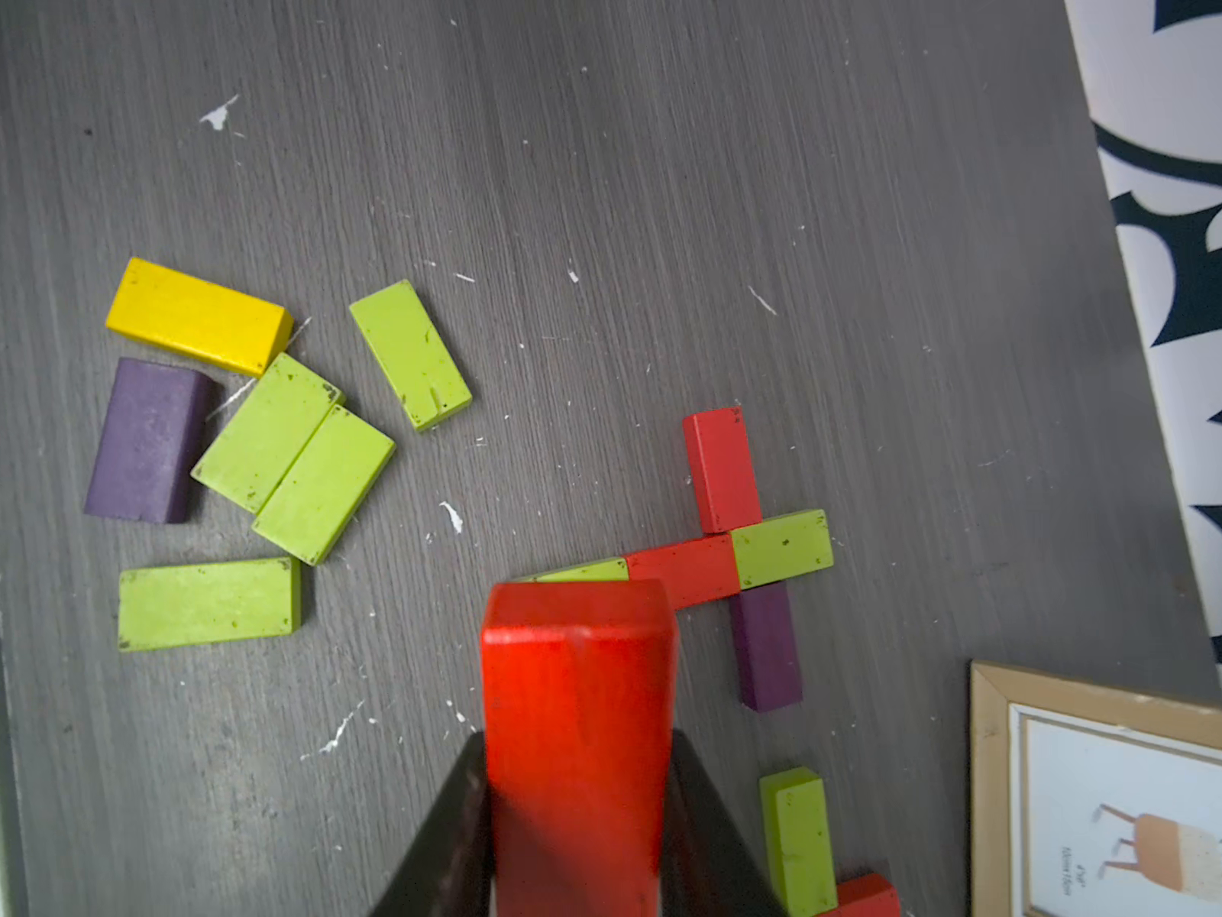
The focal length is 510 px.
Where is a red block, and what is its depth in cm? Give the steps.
Position in the image: (577, 641)
Endpoints: (486, 749), (670, 749)
Size in the image = 670 − 486 = 184 px
Physical size ≈ 2.7 cm
Depth = focal length × physical size ÷ size in the image = 510 × 2.7 ÷ 184 = 7.5 cm
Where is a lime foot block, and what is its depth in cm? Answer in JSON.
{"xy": [210, 603], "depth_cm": 20.6}
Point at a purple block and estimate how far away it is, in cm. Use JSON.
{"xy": [160, 396], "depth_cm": 21.0}
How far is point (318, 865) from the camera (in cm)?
21.6
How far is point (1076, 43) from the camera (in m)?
0.41
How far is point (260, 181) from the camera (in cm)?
24.2
